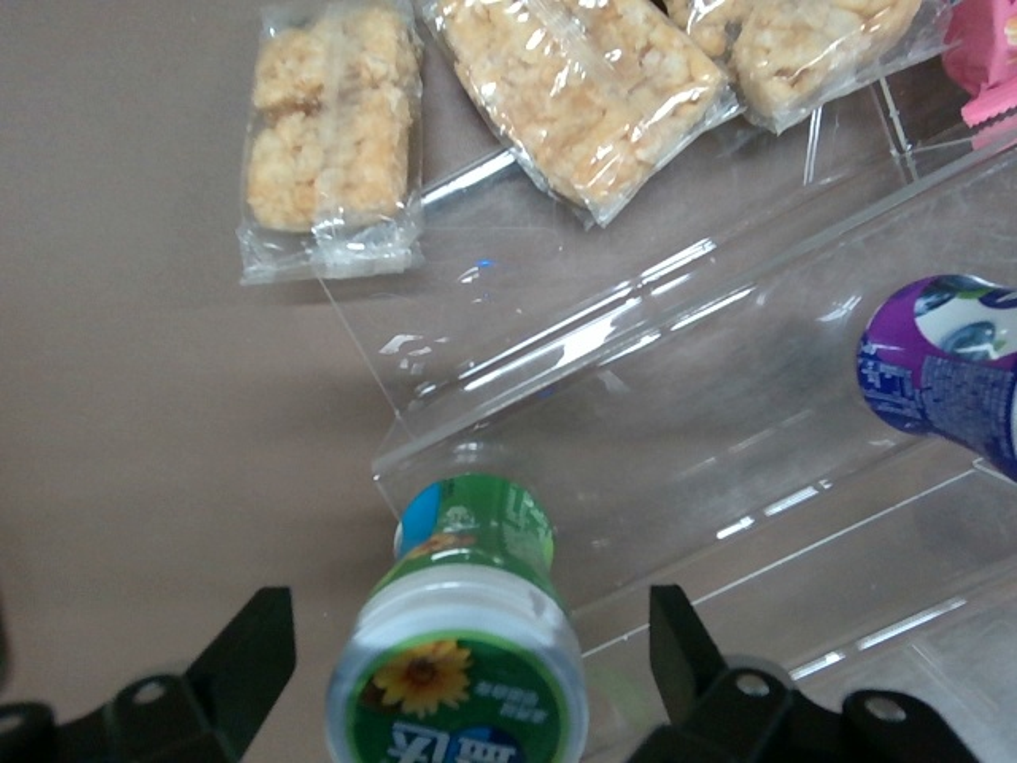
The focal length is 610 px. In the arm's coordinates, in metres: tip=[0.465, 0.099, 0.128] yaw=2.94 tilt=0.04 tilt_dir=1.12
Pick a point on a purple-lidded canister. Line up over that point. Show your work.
Purple-lidded canister: pixel (938, 350)
Where the gripper would land: (477, 592)
Error right in the image ≈ 0.122 m
Error up in the image ≈ 0.058 m
Image right, in the arm's axes = (cos(yaw), sin(yaw)) = (cos(2.94), sin(2.94)) = (-0.980, 0.200)
Image up, in the arm's axes = (-sin(yaw), cos(yaw)) = (-0.200, -0.980)
Move = error right * image right + error up * image up = 0.122 * (-0.980, 0.200) + 0.058 * (-0.200, -0.980) = (-0.131, -0.032) m
Goal = tip + move = (0.465, 0.099) + (-0.131, -0.032) = (0.334, 0.067) m
Length of the move = sqrt((-0.131)^2 + (-0.032)^2) = 0.135 m
Lined up to begin with (within 0.02 m)? 0.135 >= 0.02, so no
